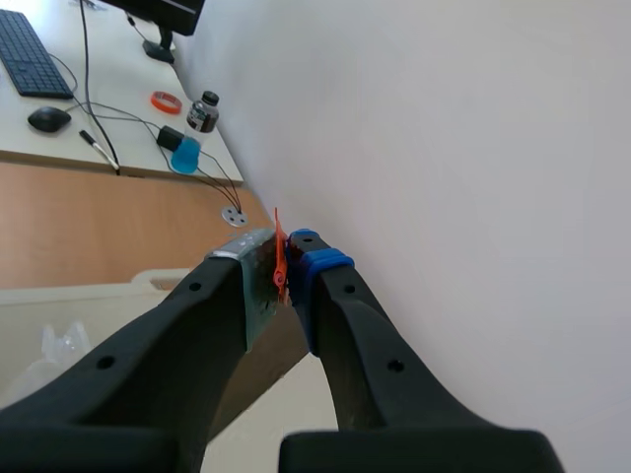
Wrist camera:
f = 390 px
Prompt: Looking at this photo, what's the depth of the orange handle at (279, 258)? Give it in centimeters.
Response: The depth is 12.5 centimeters.

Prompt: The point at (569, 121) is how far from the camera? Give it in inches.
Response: The depth is 21.2 inches.

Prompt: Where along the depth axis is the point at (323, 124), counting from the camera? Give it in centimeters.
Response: The depth is 90.7 centimeters.

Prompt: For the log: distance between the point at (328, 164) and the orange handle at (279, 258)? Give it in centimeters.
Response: Estimated: 79.0 centimeters.

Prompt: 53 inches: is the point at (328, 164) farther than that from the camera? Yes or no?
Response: no

